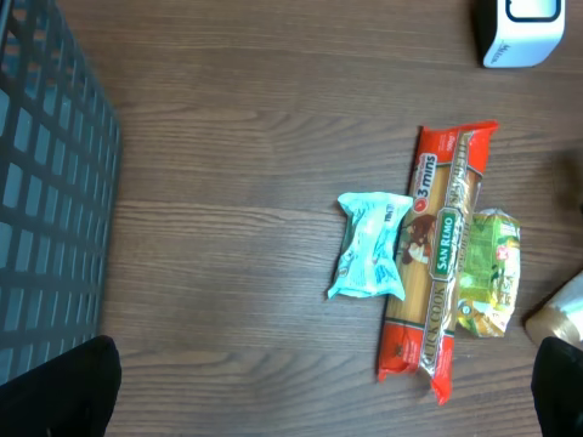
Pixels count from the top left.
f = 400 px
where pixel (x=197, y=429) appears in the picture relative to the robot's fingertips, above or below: Below.
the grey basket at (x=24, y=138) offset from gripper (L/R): 19.3 centimetres left.
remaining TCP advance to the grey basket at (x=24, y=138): 18.0 centimetres.
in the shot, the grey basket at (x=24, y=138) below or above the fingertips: Above.
